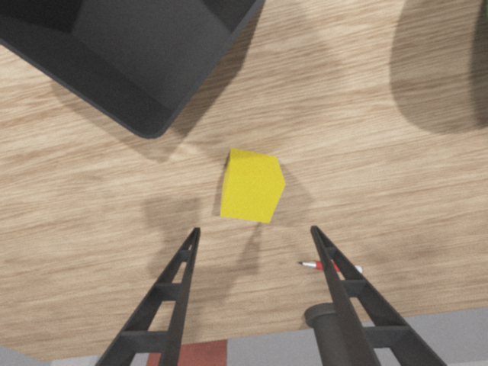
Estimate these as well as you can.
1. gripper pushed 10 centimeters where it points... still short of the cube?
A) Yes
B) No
B) No
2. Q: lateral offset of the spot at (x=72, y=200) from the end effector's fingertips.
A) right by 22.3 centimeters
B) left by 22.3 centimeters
B) left by 22.3 centimeters
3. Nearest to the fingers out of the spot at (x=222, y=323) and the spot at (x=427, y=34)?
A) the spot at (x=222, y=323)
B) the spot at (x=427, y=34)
B) the spot at (x=427, y=34)
